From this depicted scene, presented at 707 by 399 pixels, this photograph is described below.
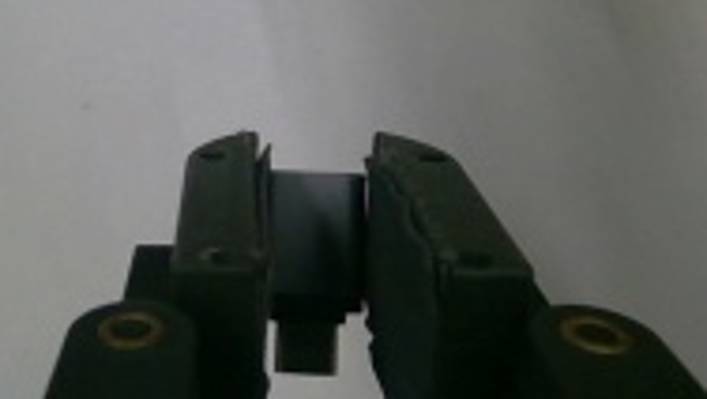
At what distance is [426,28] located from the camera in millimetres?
194

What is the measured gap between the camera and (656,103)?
0.197 meters

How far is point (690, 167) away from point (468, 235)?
5.28 inches

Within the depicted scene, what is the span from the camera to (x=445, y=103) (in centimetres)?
19.1

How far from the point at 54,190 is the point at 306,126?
0.059 m

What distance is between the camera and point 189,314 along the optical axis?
0.234 feet

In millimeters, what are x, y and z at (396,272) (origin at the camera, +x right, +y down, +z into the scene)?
(4, 7, 82)

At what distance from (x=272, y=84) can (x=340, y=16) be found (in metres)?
0.023

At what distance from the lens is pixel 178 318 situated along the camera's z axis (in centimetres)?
6.9

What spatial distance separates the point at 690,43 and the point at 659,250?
1.97 inches

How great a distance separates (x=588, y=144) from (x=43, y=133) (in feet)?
0.406

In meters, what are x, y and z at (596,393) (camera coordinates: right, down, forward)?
(0.018, 0.014, 0.065)

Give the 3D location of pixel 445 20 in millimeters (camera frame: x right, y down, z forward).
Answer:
(21, -42, 195)

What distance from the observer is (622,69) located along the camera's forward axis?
0.649ft

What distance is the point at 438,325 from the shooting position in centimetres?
7.3

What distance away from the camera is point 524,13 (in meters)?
0.198

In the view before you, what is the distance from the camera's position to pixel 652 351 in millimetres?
71
